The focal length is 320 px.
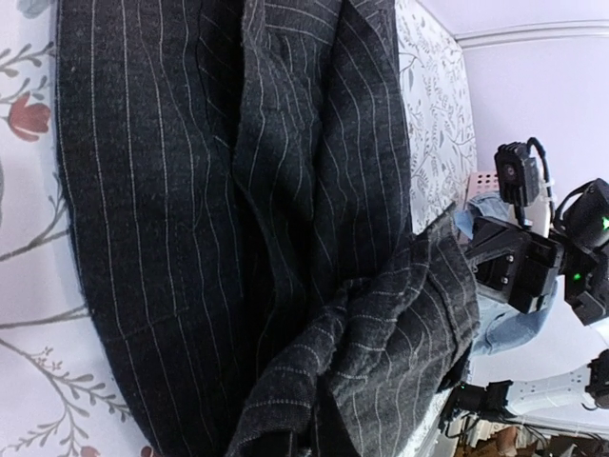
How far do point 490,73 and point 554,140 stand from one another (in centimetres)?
20.7

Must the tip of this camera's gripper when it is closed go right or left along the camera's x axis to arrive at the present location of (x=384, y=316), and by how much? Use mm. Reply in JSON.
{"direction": "right", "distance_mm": 31}

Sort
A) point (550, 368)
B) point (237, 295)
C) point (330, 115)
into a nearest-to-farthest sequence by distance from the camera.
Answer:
point (237, 295) < point (330, 115) < point (550, 368)

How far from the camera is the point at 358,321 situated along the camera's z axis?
0.114m

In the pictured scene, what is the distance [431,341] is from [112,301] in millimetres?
127

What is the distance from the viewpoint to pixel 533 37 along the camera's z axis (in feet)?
1.639

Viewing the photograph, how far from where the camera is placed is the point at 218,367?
132 millimetres

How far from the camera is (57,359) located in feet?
0.287

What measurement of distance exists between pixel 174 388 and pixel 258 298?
0.185 feet

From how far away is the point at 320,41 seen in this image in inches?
6.90

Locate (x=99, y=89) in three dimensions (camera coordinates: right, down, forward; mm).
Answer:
(-64, -43, 83)

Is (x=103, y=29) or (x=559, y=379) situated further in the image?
(x=559, y=379)

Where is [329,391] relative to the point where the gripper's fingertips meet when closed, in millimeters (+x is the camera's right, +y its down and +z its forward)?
(7, -6, -12)

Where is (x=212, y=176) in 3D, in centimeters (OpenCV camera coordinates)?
(-3.5, -1.9, 12.2)

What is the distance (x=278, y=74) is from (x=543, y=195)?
258 mm

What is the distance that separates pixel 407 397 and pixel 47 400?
0.150 m

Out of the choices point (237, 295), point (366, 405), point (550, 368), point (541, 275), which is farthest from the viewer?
point (550, 368)

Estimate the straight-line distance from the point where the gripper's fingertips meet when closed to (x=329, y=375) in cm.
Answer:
1.1

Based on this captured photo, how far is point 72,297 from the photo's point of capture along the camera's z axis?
0.094 metres

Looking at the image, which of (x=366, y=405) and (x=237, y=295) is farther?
(x=237, y=295)

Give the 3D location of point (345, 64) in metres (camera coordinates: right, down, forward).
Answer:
(0.026, -0.096, 0.177)

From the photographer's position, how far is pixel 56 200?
89 mm

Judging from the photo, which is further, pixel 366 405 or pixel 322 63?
pixel 322 63

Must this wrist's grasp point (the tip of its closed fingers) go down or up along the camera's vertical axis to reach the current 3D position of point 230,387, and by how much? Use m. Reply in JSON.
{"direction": "down", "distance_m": 0.024}

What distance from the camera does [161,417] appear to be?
0.370 feet

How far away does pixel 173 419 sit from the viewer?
116mm

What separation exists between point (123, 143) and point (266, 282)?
0.086 metres
